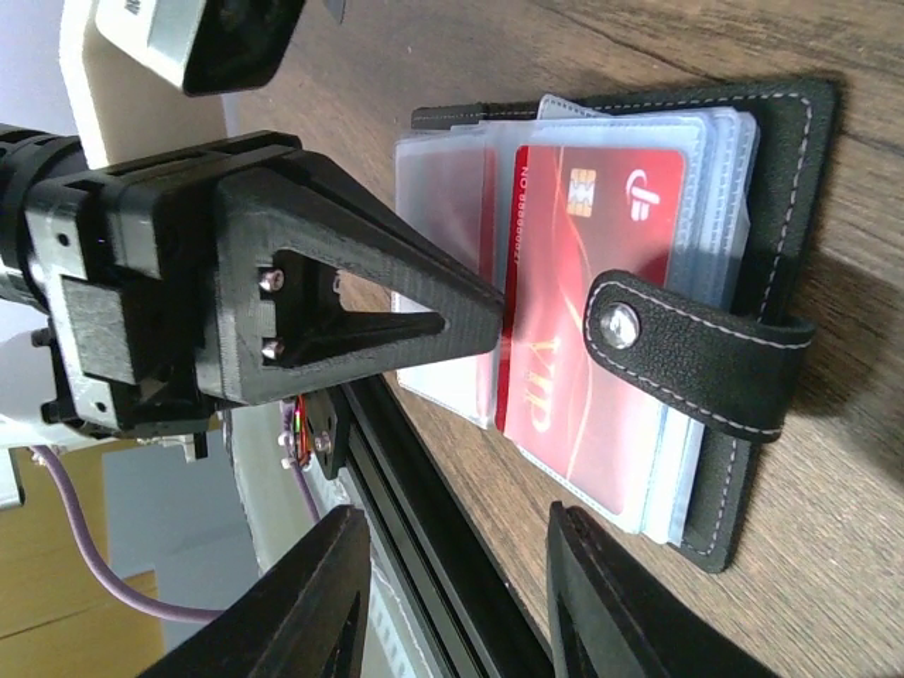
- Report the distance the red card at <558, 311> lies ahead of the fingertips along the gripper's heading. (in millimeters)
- 63 millimeters
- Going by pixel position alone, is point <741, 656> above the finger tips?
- no
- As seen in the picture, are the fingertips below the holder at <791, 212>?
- yes
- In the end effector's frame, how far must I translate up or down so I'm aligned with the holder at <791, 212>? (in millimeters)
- up 50 millimeters
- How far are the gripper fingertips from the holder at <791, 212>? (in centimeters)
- 8.4 centimeters
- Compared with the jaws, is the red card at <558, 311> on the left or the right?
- right
